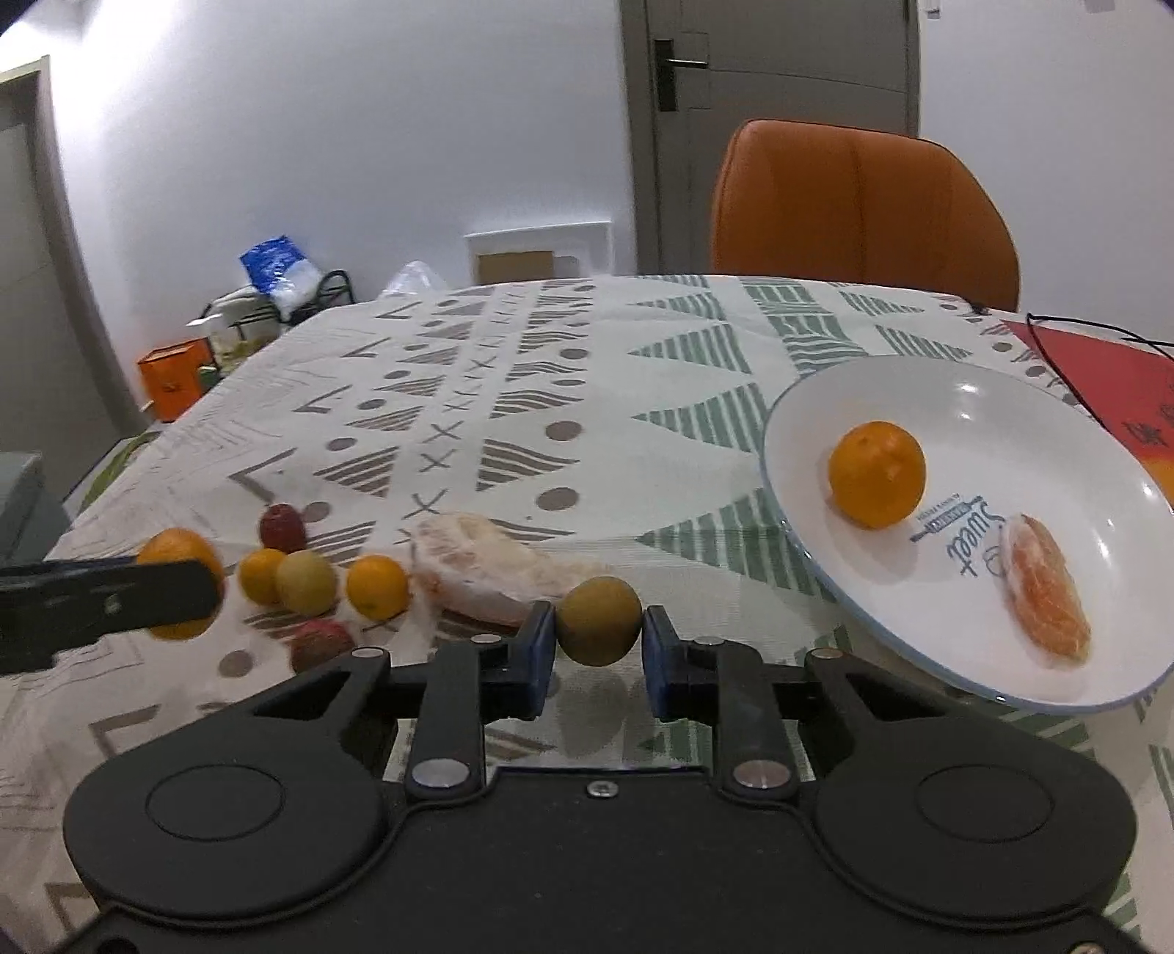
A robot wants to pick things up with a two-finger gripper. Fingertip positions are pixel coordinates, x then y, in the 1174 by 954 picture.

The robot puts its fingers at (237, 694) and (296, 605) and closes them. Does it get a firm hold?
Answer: No

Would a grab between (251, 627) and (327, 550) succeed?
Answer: Yes

